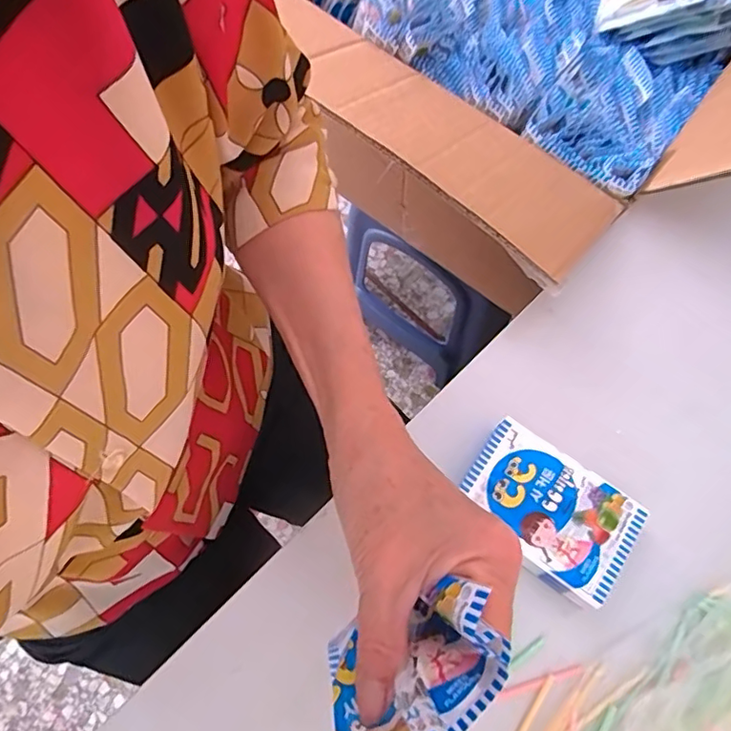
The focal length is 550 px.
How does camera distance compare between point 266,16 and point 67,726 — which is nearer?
point 266,16

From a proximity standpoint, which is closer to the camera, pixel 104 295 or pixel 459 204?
pixel 104 295

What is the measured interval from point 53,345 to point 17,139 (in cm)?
7.4

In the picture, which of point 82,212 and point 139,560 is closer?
point 82,212

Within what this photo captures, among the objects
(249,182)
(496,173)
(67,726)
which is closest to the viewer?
(249,182)

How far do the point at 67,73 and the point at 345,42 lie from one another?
13.41 inches

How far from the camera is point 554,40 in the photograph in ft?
1.66

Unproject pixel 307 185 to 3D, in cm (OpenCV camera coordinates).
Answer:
(-3.3, -10.2, 31.3)

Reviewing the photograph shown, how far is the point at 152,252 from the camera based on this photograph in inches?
8.82

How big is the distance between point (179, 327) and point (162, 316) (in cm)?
1.0

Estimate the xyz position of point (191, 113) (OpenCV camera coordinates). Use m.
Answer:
(-0.074, -0.107, 0.235)

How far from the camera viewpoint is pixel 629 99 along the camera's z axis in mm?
462

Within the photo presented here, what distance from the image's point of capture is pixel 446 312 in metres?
1.12

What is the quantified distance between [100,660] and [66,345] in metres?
0.40

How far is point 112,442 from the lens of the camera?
0.25 meters

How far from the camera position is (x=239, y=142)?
0.919ft

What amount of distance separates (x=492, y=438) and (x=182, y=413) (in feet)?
0.65

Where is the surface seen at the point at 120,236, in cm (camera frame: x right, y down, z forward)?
(-9.5, -5.0, 21.5)

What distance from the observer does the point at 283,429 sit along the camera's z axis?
22.63 inches

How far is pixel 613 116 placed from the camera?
45.0cm

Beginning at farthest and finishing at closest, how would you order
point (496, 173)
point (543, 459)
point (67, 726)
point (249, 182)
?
point (67, 726) > point (496, 173) > point (543, 459) > point (249, 182)

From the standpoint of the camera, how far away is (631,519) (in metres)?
0.34

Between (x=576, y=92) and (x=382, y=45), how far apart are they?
0.17 meters
